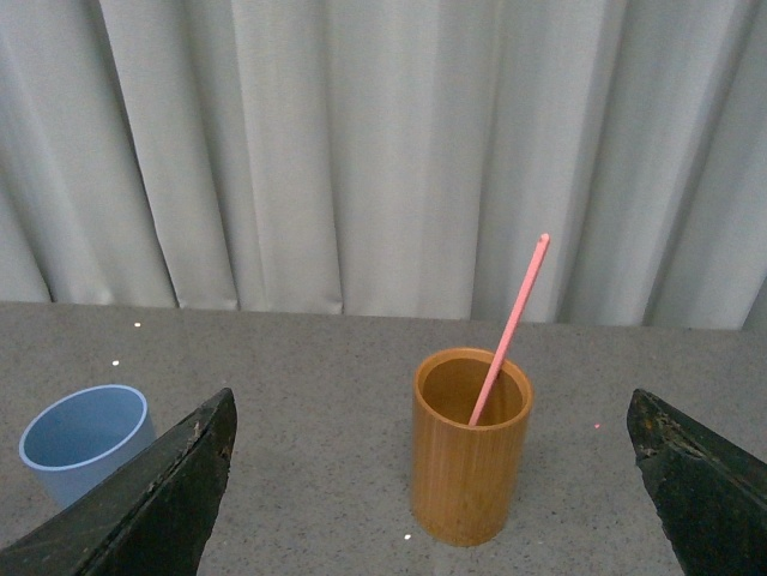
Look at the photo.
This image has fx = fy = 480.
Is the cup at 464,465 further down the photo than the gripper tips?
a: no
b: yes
b: yes

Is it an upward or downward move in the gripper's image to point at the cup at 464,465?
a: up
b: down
b: down

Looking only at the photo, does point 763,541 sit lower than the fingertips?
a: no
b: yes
b: yes

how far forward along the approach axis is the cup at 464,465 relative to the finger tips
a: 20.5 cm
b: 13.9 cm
b: 13.9 cm

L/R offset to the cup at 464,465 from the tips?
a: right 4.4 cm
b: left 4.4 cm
a: right 4.4 cm

